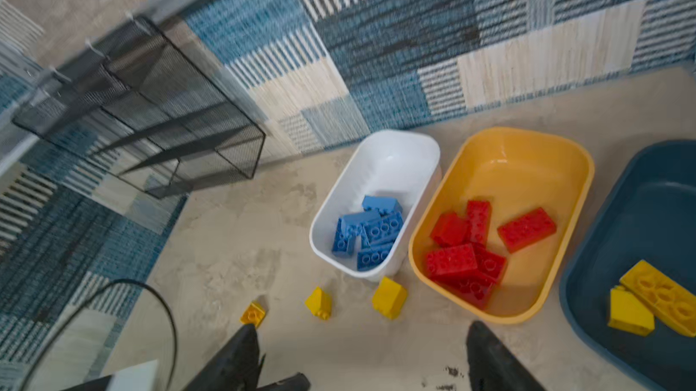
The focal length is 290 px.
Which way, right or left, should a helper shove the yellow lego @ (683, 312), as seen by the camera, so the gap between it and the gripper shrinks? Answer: left
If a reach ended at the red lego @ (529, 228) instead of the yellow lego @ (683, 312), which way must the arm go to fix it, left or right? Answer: right
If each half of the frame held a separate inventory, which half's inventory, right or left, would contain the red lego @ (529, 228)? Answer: right
